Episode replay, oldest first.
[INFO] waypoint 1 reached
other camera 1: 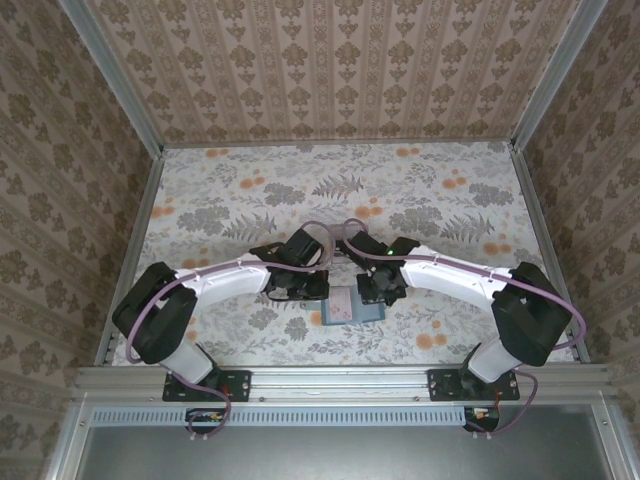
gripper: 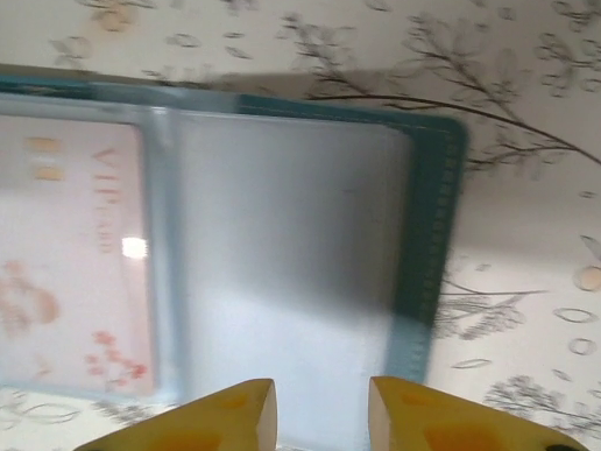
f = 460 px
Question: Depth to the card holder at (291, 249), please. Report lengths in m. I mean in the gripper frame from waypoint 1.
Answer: approximately 0.126 metres

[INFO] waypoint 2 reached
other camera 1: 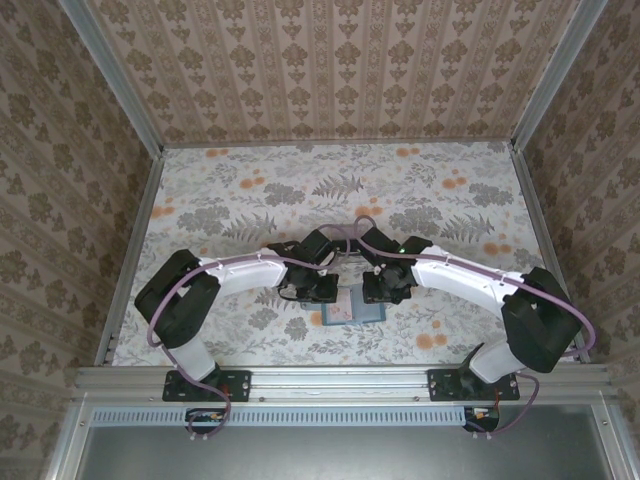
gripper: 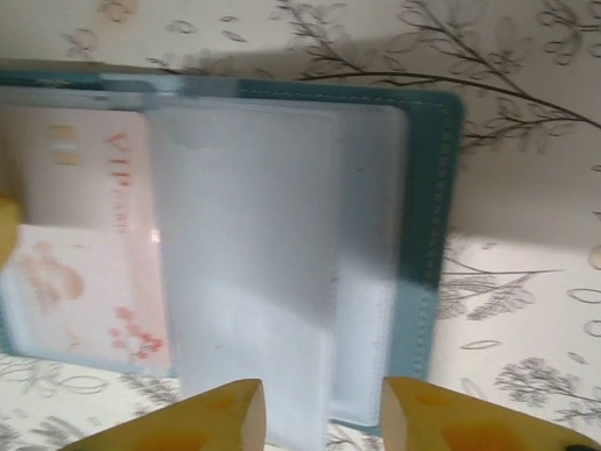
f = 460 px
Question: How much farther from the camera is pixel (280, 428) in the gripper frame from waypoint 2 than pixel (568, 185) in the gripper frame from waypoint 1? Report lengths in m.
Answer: 0.035 metres

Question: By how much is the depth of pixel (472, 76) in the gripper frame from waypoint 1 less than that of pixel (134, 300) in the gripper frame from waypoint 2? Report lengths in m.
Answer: 0.032 metres

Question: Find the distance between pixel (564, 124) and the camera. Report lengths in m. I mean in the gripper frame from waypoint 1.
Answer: approximately 0.116 metres

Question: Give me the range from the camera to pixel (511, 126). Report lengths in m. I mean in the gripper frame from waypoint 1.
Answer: approximately 0.117 metres

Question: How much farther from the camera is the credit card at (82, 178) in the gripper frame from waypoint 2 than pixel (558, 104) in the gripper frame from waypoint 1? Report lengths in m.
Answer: 0.021 metres

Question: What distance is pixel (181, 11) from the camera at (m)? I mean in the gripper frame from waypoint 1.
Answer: approximately 0.118 metres

